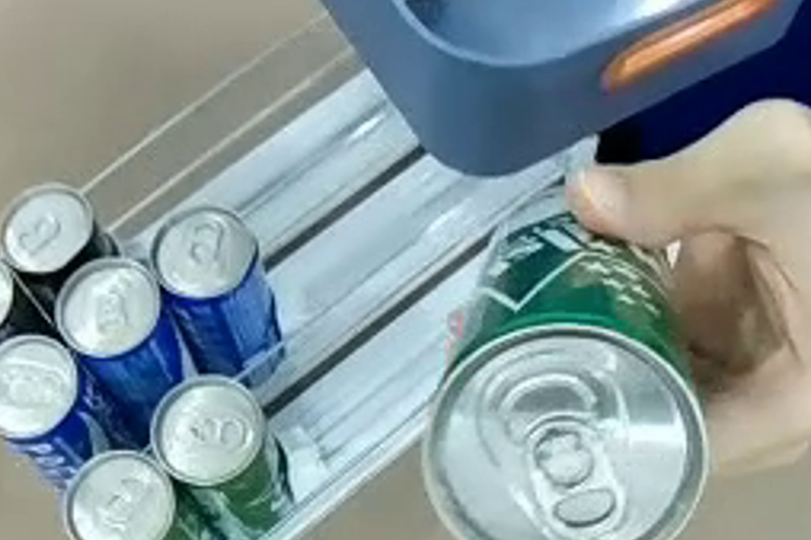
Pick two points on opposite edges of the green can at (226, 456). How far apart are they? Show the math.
True size ≈ 4.8 cm
Edge pixels: (190, 491), (267, 418)
Size in the image = √((267 − 190)² + (491 − 418)²) = 106 px
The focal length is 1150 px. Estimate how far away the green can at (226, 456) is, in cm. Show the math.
Depth = focal length × true size / size in the image = 1150 × 4.8 / 106 = 52.1 cm
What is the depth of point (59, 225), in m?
0.566
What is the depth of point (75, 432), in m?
0.538
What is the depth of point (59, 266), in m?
0.558
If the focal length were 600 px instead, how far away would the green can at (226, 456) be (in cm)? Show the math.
Depth = focal length × true size / size in the image = 600 × 4.8 / 106 = 27.2 cm
